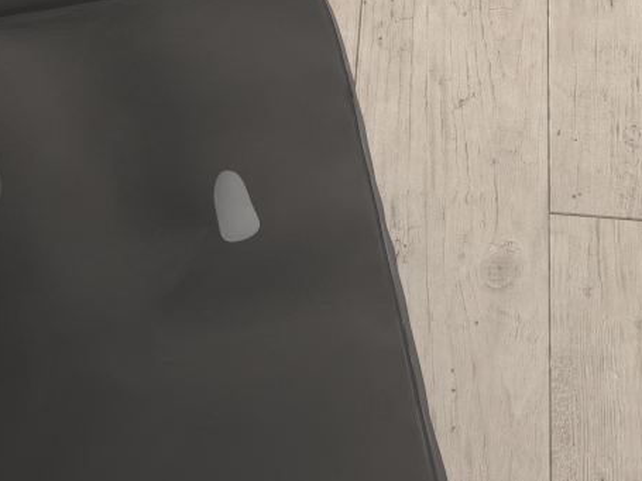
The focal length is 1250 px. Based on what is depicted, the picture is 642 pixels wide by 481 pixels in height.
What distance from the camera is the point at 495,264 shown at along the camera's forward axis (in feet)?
5.09

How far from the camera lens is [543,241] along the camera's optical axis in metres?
1.56

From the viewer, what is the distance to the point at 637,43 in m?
1.67

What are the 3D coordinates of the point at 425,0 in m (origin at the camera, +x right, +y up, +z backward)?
(0.14, 0.33, -1.69)

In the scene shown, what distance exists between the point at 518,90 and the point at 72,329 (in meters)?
0.85

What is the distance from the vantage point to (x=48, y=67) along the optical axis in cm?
108

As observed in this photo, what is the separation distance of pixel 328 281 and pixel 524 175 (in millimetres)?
663

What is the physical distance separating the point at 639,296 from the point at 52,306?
821mm

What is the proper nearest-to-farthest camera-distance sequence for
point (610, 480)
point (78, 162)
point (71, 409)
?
point (71, 409), point (78, 162), point (610, 480)

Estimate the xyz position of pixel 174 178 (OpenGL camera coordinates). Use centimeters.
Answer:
(-12, 5, -102)

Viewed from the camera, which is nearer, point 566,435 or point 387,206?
point 566,435

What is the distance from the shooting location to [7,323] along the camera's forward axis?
3.19 ft

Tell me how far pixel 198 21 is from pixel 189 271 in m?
0.24

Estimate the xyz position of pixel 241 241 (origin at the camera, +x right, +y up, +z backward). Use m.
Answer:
(-0.06, 0.00, -0.99)

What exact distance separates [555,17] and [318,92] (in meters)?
0.73

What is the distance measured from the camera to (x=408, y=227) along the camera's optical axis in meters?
1.57

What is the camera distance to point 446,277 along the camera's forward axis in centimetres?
155

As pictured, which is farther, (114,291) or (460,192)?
(460,192)

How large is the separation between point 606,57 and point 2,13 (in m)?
0.86

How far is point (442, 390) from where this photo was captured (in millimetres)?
1495

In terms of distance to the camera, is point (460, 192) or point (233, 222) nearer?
point (233, 222)

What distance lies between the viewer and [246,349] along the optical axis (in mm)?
966

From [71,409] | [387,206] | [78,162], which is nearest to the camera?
[71,409]
